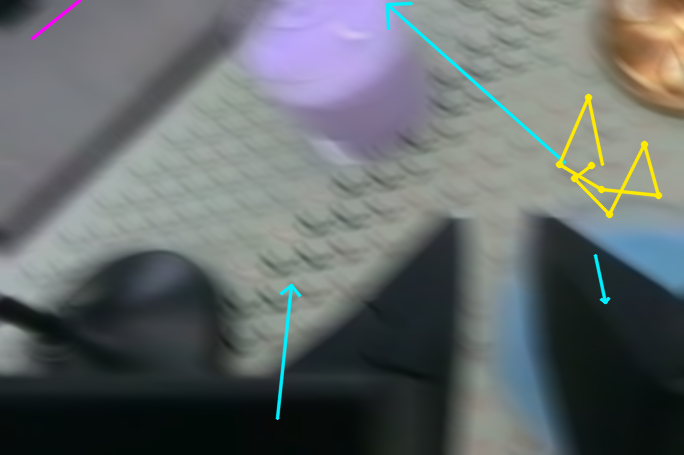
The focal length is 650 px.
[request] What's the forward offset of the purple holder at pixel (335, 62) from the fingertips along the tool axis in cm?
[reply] 9 cm
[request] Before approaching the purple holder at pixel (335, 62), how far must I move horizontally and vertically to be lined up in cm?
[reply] left by 4 cm and up by 1 cm
